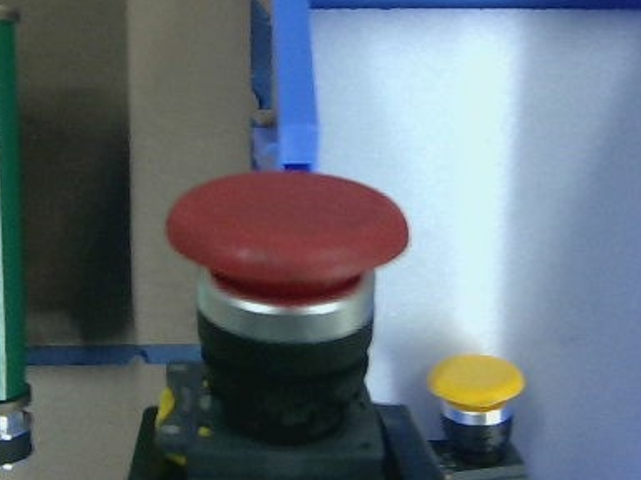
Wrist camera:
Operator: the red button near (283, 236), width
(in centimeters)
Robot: 4.1 cm
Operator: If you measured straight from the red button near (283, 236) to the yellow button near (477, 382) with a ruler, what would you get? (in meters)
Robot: 0.232 m
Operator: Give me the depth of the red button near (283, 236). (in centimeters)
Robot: 12.7 cm
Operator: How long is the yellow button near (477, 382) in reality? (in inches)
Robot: 1.5 in
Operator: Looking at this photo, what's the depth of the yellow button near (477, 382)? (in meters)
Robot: 0.323 m
